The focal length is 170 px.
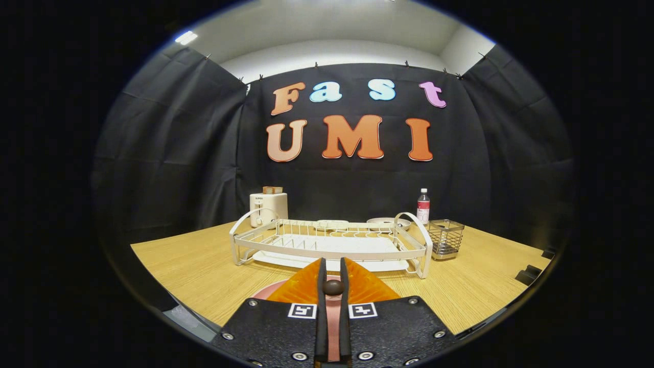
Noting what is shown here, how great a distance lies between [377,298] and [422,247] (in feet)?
0.765

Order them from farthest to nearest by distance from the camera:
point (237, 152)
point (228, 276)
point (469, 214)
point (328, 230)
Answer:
point (237, 152)
point (469, 214)
point (328, 230)
point (228, 276)

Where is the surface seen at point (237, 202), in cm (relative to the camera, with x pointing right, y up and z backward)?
(-61.2, -8.6, -96.7)

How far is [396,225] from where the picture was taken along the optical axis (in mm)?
452

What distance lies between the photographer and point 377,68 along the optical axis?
0.884m

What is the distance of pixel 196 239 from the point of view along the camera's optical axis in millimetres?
406

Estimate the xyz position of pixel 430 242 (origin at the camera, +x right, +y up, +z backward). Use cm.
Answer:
(17.5, -10.4, -24.6)

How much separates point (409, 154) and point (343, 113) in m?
0.477

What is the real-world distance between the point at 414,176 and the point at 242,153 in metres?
1.079

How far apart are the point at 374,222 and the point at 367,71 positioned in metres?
1.177

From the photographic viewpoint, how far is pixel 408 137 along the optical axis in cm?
85.7

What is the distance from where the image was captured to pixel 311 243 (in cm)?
46.9

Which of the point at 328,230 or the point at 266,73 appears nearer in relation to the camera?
the point at 328,230

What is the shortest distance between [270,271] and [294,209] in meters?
0.675

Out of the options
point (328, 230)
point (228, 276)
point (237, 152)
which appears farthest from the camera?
point (237, 152)

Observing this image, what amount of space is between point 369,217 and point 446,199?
487 millimetres

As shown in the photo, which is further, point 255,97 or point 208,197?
point 255,97

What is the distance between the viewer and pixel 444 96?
799 mm

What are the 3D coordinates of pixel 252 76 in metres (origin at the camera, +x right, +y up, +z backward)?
(-0.713, 1.173, -1.031)

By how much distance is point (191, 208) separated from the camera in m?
0.671

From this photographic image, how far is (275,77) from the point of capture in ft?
3.295

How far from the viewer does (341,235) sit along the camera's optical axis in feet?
1.844

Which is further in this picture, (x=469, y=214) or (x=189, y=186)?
(x=469, y=214)
